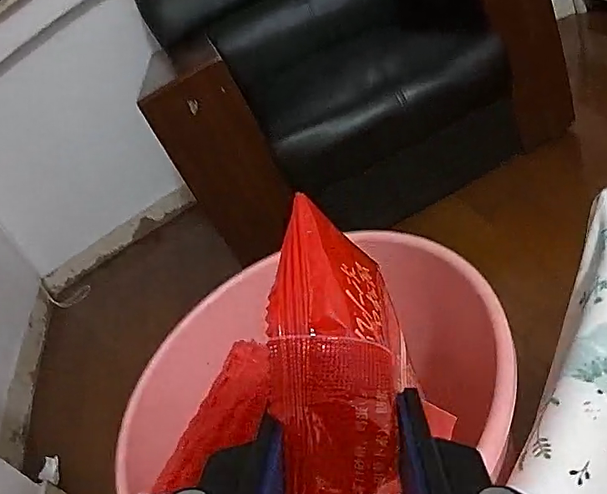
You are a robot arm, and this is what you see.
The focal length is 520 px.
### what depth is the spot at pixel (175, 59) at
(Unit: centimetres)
About 111.4cm

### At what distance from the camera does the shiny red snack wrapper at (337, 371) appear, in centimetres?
About 11.2cm

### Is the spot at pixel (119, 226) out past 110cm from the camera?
Yes

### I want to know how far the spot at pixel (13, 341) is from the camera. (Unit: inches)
About 57.3in

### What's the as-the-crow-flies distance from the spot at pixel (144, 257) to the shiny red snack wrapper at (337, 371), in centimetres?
About 166.0cm

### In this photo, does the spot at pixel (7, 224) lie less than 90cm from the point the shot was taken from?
No

